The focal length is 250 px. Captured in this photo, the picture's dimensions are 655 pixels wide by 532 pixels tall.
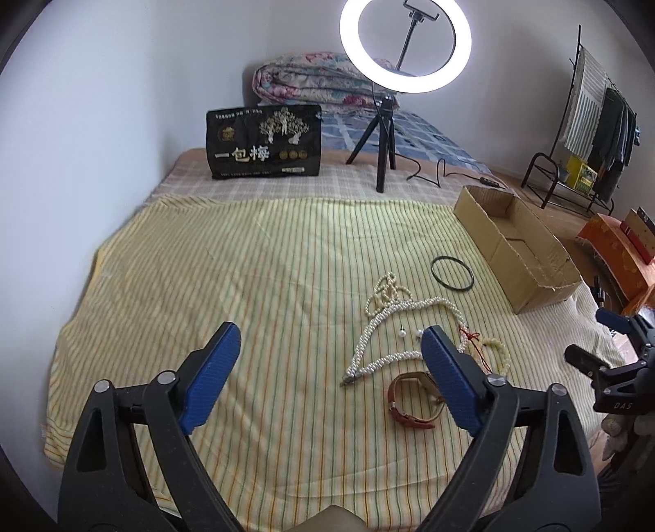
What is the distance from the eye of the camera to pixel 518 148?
1.581 m

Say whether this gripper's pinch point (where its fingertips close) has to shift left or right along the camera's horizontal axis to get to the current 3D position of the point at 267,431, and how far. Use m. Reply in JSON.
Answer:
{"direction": "left", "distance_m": 0.052}

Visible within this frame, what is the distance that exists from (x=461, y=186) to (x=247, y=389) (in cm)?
63.3

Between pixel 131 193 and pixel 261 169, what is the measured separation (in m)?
0.272

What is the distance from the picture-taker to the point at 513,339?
255mm

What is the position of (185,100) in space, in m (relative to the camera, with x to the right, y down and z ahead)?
(-0.374, -0.414, 0.487)

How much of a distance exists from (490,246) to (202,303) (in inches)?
16.47

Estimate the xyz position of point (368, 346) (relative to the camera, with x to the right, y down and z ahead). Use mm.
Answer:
(41, 92, 250)

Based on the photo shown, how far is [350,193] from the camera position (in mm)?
466

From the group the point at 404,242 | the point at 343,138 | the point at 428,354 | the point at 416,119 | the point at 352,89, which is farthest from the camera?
the point at 416,119

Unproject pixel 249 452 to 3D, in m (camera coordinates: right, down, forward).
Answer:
(-0.067, 0.165, 0.159)

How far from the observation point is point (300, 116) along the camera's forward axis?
0.442 m

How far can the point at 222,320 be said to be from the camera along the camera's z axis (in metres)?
0.251

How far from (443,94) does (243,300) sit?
6.169 ft

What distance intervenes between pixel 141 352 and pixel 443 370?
0.919 feet

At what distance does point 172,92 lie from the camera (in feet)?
1.356

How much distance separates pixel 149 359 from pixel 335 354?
0.201 m

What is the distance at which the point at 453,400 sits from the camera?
7.1 centimetres

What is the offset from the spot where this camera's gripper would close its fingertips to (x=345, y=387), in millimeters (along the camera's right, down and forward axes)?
(17, 87, 86)

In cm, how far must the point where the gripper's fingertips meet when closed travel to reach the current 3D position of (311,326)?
13.5

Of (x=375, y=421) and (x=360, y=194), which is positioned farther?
(x=360, y=194)

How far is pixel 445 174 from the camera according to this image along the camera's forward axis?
1.988 feet

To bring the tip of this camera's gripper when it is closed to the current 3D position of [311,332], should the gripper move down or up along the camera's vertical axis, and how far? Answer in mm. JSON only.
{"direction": "down", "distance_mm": 43}

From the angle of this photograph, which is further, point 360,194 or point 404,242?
point 360,194

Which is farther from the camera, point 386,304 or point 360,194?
point 360,194

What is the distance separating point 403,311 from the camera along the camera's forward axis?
0.284 meters

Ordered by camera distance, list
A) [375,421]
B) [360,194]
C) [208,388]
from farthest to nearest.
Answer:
[360,194], [375,421], [208,388]
